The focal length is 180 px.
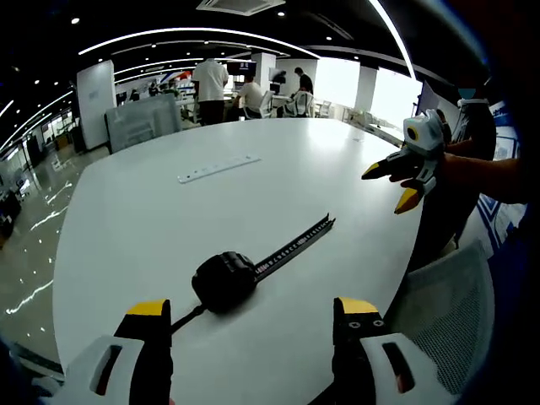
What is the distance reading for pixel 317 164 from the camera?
63.0cm

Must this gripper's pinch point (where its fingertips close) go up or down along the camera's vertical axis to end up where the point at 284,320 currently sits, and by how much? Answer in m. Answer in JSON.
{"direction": "down", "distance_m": 0.099}

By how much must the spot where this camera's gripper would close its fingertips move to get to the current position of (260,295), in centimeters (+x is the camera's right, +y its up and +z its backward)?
(-0.3, -6.9, -14.2)

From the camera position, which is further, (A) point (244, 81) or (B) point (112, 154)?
(A) point (244, 81)

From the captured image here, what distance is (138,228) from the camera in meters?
0.336

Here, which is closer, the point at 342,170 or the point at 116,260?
the point at 116,260

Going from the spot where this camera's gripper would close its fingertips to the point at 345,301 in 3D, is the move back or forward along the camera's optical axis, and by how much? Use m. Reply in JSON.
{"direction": "back", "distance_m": 0.022}

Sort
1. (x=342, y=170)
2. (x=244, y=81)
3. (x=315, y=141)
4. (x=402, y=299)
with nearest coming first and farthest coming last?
(x=402, y=299), (x=342, y=170), (x=315, y=141), (x=244, y=81)

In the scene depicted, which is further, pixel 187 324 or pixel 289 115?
pixel 289 115

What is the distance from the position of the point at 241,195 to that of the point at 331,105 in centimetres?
557.9

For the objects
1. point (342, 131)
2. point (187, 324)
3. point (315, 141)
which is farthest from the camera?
point (342, 131)

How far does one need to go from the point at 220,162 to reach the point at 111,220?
15.43 inches

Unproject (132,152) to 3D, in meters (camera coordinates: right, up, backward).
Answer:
(-0.619, 0.296, -0.675)

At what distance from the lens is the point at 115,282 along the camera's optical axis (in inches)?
9.18

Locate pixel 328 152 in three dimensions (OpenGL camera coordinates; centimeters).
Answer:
(31.8, 28.2, -75.3)

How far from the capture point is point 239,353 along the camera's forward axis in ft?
0.618

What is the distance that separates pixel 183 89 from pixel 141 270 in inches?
227.34

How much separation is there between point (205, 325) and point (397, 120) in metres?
5.326

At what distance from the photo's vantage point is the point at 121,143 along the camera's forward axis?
76.5 centimetres

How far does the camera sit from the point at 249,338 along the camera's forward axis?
205 mm

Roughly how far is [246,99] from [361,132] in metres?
2.501

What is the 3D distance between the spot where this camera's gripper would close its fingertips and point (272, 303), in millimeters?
156

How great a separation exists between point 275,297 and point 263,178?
351 mm

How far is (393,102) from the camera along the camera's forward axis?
301.6 cm

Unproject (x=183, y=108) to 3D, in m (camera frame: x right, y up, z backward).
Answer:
(-1.649, 2.272, -3.163)

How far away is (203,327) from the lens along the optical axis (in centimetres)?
21.1

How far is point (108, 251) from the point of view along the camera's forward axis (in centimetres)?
27.7
